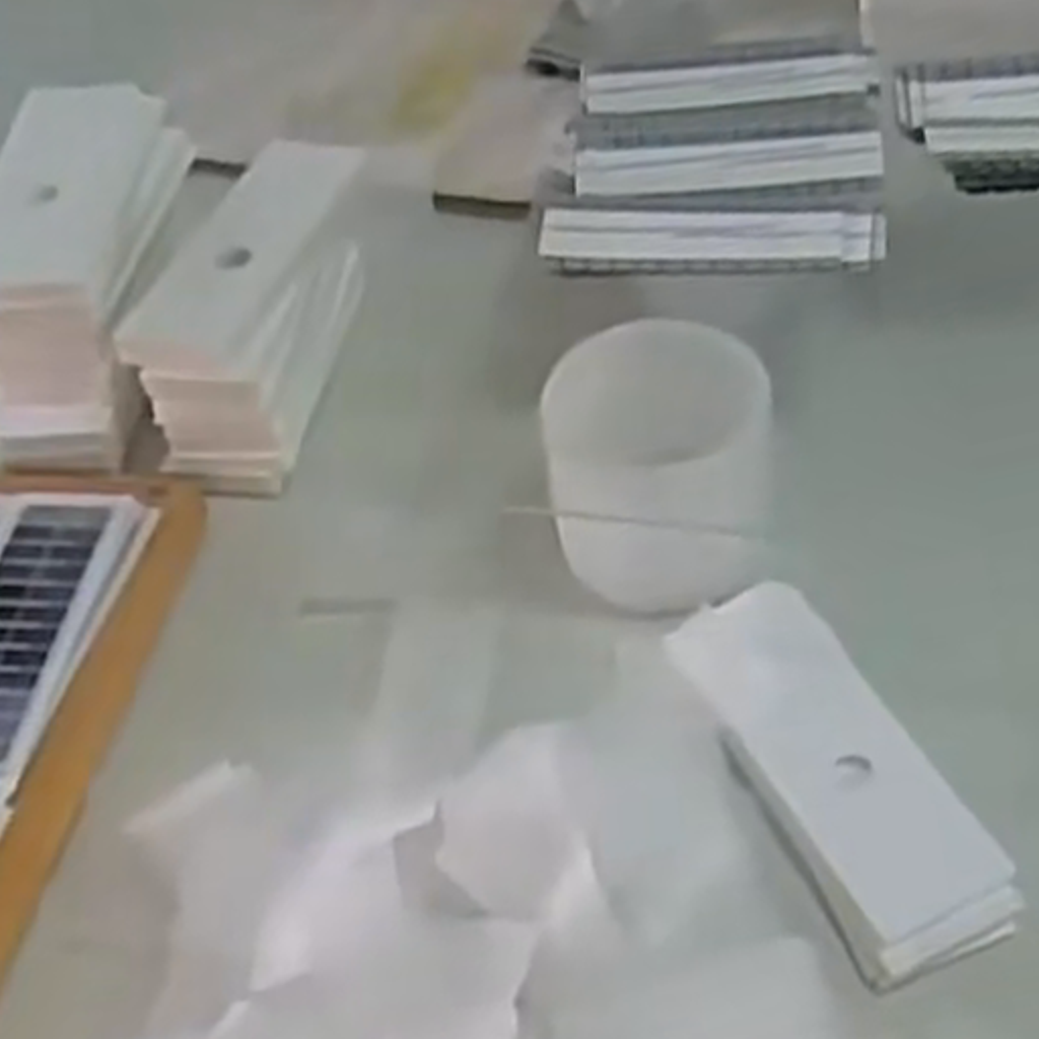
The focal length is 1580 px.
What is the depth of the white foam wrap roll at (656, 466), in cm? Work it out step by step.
Endpoints: (656, 319), (656, 614)
Actual size ~ 11.7 cm
Size in the image = 614 - 319 = 295 px
Depth = focal length * actual size / size in the image = 1580 * 11.7 / 295 = 62.7 cm
